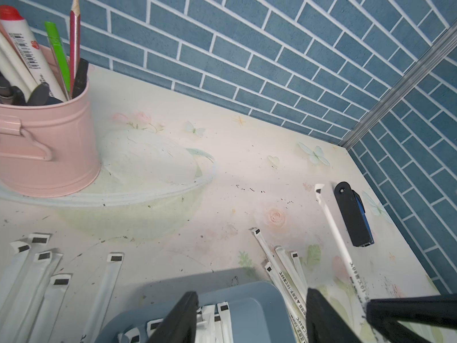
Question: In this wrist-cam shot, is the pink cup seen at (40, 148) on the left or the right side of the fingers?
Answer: Looks like left.

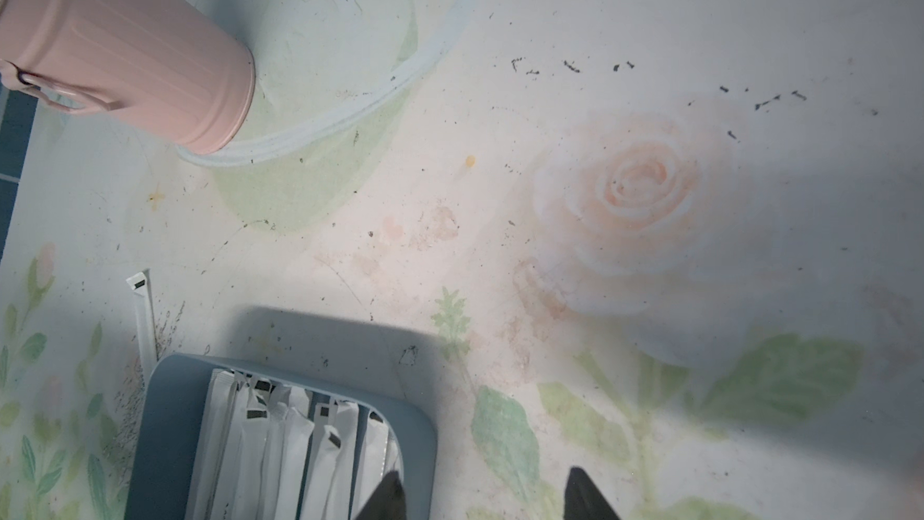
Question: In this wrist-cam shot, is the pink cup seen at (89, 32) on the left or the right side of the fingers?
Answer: Looks like left.

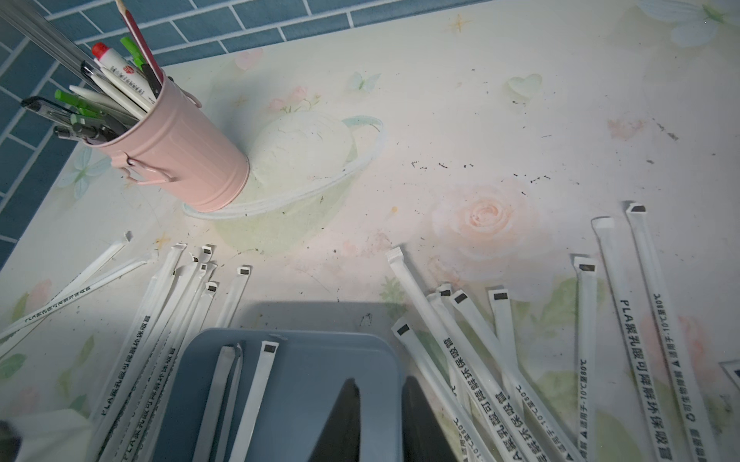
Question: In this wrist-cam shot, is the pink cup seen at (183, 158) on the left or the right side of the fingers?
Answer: Looks like left.

